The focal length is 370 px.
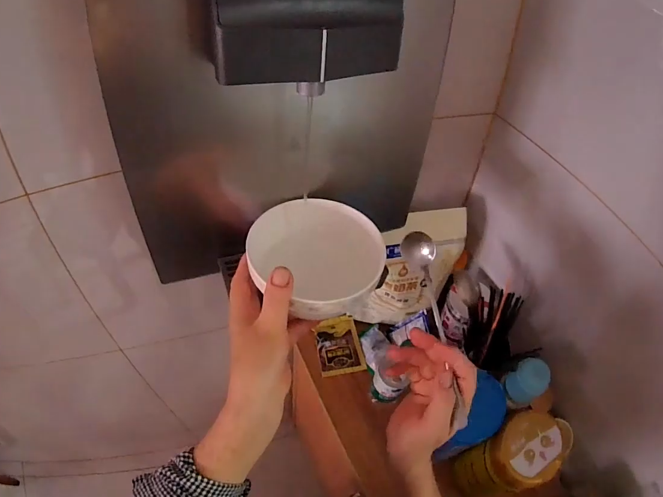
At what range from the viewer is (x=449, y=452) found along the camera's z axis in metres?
0.508

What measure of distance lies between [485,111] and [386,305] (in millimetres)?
420

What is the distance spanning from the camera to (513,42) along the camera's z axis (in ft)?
1.596

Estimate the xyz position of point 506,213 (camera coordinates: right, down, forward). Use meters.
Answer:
(0.338, -0.061, 0.656)

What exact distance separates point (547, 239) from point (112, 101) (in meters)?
0.655

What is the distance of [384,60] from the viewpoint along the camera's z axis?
25.9 cm

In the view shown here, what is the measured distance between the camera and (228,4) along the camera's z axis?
0.636 ft

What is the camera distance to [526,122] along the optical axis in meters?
0.532

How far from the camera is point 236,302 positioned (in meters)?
0.327

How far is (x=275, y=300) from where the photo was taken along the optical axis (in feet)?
0.986

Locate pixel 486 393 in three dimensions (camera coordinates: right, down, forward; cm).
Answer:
(25.3, 23.7, 52.9)

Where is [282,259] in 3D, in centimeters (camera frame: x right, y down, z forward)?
(-5.1, 1.1, 38.0)

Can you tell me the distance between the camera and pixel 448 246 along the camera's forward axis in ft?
2.157

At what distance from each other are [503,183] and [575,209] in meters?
0.159

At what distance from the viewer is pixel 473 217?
0.741 m
